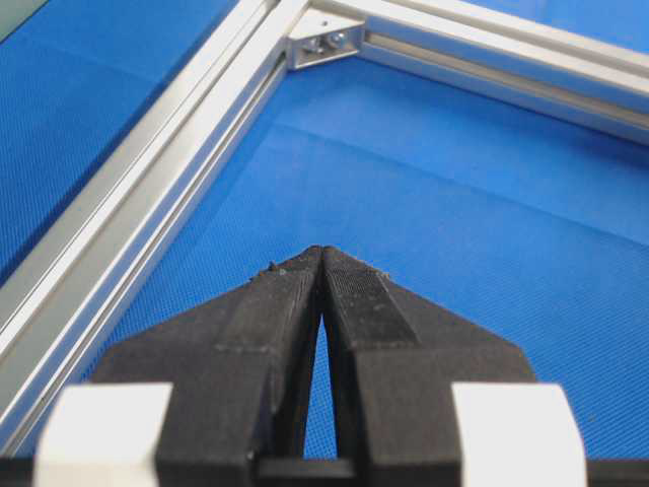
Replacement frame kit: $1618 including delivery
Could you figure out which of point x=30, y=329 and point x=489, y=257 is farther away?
point x=489, y=257
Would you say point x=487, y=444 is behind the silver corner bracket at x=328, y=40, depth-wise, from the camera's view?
nope
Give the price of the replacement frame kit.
$1618
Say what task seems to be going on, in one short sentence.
No clear task is under way, as the gripper is closed or nearly closed over an empty blue surface.
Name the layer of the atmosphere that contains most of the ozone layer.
The stratosphere
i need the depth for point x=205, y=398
7.1 centimeters
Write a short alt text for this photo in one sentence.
A dark gripper with white patches points at a blue surface edged by silver metal rails.
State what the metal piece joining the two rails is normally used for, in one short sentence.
It is normally used to fasten two rails firmly together at a corner.
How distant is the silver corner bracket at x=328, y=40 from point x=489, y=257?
12.7 centimeters
